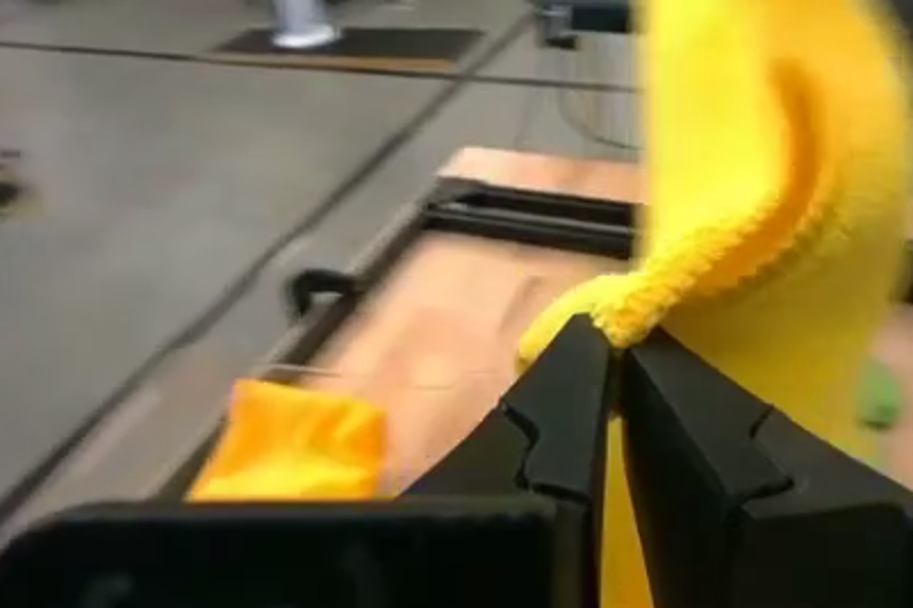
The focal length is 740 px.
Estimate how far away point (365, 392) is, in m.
0.606
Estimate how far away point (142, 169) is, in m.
2.774
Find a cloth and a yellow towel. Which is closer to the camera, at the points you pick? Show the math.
Cloth: pixel (301, 442), depth ≈ 49.6 cm
Yellow towel: pixel (777, 208), depth ≈ 11.8 cm
Comparison: 11.8 < 49.6
Answer: yellow towel
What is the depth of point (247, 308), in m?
2.072
